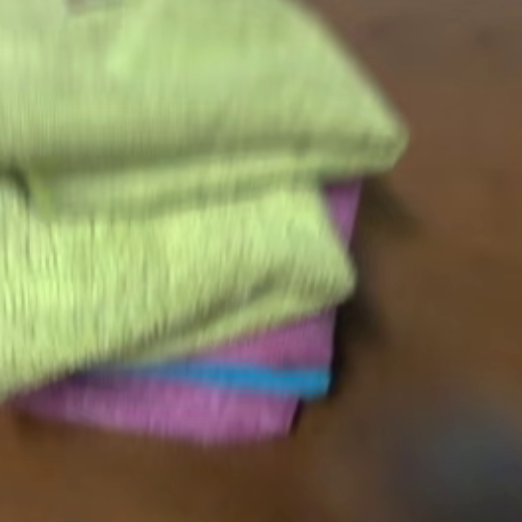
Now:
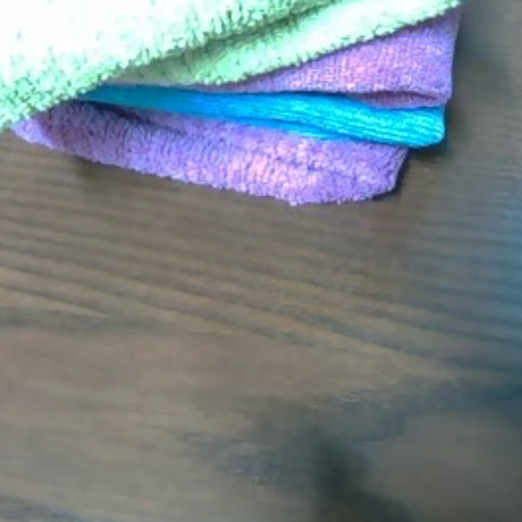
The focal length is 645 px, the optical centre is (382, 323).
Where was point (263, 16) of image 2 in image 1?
[183, 323]
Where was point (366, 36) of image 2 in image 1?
[262, 330]
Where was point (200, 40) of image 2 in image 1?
[133, 342]
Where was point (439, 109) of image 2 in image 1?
[324, 371]
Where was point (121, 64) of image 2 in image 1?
[68, 363]
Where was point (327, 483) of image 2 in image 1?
out of view
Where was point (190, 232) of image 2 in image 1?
[116, 473]
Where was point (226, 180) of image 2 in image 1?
[148, 427]
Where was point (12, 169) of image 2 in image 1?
out of view
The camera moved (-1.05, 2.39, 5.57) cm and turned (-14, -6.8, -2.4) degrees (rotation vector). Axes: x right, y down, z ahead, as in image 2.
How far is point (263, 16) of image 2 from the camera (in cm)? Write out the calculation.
Match in image 1: (183, 323)
Lens distortion: small
With the camera's turn undone = (183, 323) rotated by (14, 6.8, 2.4) degrees = (263, 158)
Disparity in y = 158 - 16 = 142 px
Pixels from centre = 158 - 323 = -165 px
Depth = (focal length × move down - pixels from centre × move ahead) / disparity = (645 × 2.39 - (-165) × 5.57) / 142 = (1541.55 - (-919.05)) / 142 = 2460.6 / 142 = 17.3 cm
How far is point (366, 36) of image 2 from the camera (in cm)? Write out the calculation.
Match in image 1: (262, 330)
Lens distortion: small
With the camera's turn undone = (262, 330) rotated by (14, 6.8, 2.4) degrees = (341, 167)
Disparity in y = 167 - 36 = 131 px
Pixels from centre = 167 - 323 = -156 px
Depth = (focal length × move down - pixels from centre × move ahead) / disparity = (645 × 2.39 - (-156) × 5.57) / 131 = (1541.55 - (-868.92)) / 131 = 2410.47 / 131 = 18.4 cm
